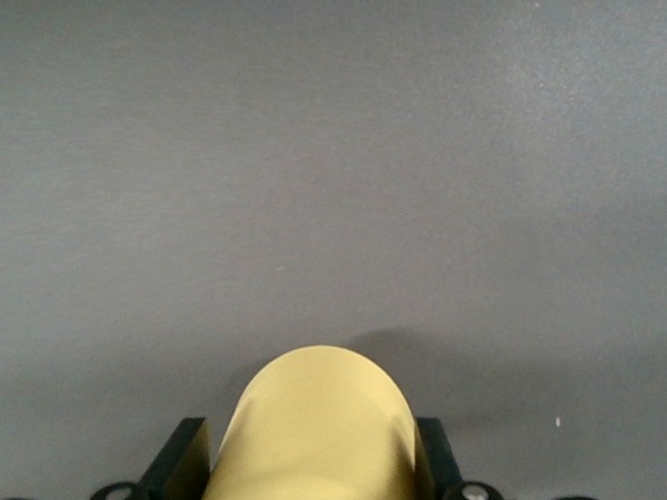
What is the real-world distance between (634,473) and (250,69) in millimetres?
243

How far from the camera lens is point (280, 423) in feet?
0.458

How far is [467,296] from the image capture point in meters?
0.229

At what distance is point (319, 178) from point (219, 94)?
0.055 metres

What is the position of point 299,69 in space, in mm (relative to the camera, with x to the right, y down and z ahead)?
(-14, -75, 224)

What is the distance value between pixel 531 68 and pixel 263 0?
4.48 inches

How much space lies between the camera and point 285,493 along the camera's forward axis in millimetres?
113

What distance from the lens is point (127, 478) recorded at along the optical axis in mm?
246

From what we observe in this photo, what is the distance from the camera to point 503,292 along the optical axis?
228 mm

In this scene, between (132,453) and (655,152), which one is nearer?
(655,152)

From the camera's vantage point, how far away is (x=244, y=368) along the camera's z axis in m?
0.236

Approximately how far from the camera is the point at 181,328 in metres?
0.235

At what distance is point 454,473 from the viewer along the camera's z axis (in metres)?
0.122

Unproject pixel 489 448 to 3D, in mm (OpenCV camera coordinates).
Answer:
(69, 88, 234)

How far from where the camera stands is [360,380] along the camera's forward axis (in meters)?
0.173

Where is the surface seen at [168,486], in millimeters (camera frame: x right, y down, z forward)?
(-38, 54, 120)

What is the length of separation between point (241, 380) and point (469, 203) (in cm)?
12.6

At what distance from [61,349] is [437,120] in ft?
0.636

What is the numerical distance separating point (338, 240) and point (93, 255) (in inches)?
4.26
